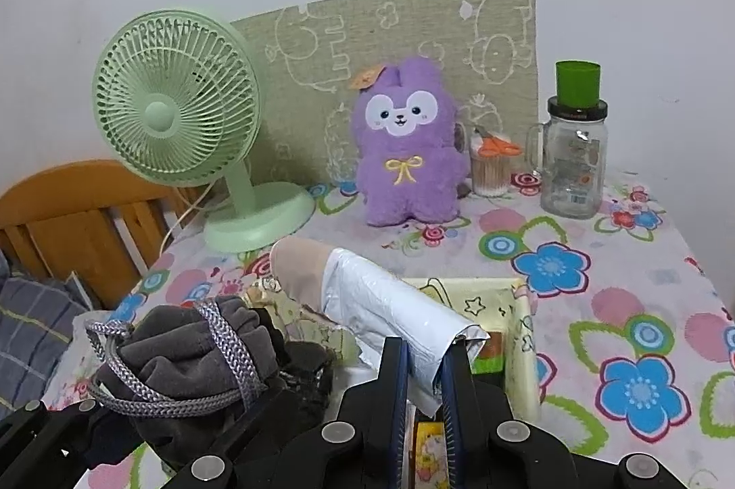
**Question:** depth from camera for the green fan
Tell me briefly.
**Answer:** Maybe 0.350 m.

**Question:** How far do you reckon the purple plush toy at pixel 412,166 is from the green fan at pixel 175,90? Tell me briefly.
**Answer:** It's about 0.285 m.

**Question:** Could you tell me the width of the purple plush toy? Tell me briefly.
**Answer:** roughly 0.120 m

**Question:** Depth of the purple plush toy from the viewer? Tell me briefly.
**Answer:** 0.489 m from the camera.

